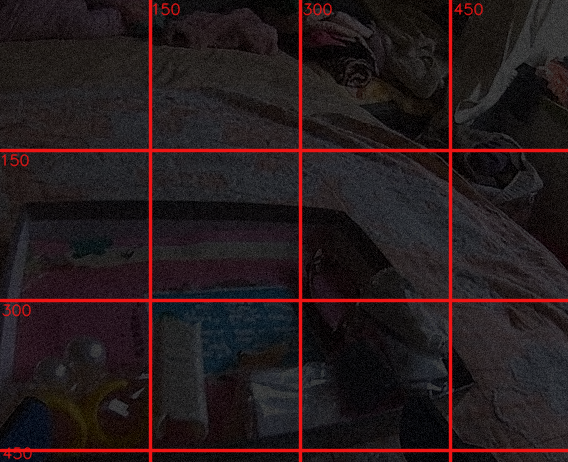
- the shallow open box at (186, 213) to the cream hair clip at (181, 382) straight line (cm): 19.2
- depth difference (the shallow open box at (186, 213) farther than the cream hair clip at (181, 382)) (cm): 16.4
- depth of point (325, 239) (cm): 43.1
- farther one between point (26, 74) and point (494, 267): point (26, 74)
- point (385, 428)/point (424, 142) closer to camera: point (385, 428)
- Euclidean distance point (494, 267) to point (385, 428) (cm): 35.3
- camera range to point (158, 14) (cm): 137.6
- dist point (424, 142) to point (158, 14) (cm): 113.2
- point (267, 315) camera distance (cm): 31.9
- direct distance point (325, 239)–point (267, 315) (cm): 13.7
